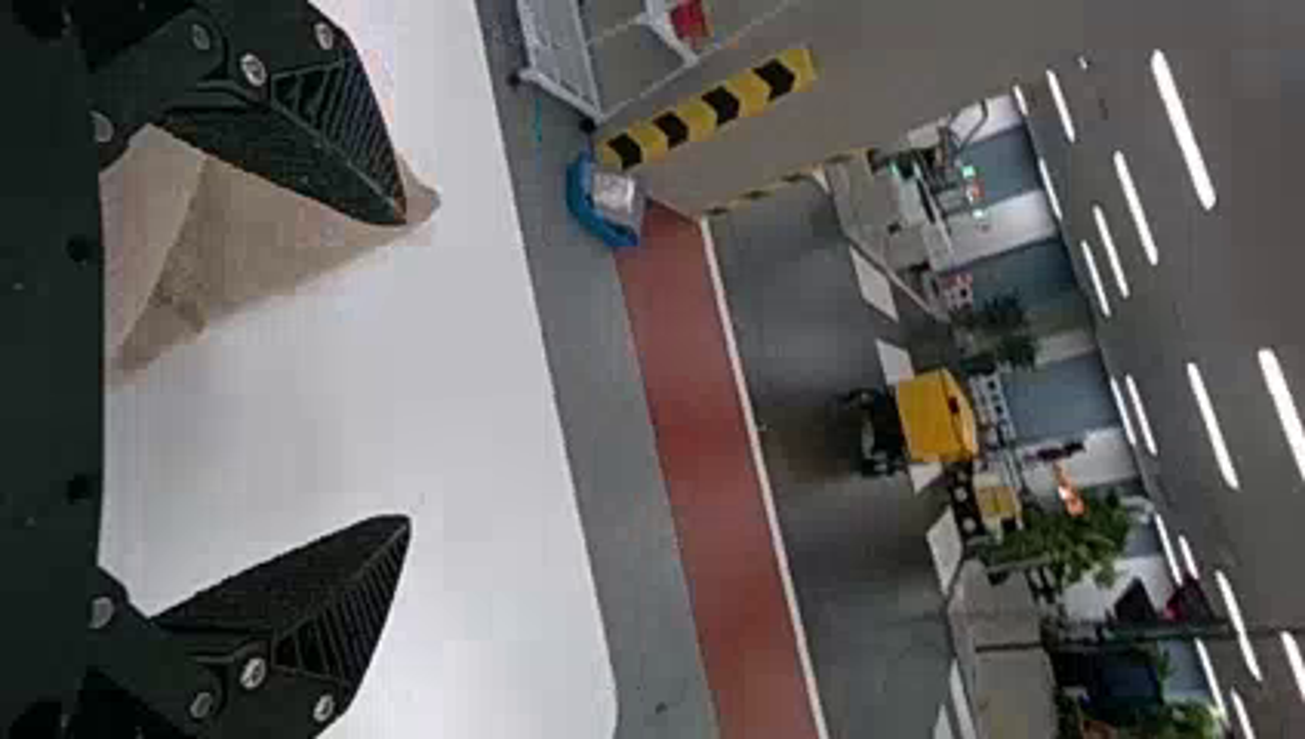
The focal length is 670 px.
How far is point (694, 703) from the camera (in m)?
2.00
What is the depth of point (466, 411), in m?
0.41
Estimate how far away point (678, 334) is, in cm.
260.3
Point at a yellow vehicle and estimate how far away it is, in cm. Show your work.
Location: (918, 414)
Endpoints: (862, 431), (971, 411)
Size in the image = √((971 − 862)² + (431 − 411)²) = 111 px
True size ≈ 70.8 cm
Depth = focal length × true size / size in the image = 670 × 70.8 / 111 = 427.4 cm
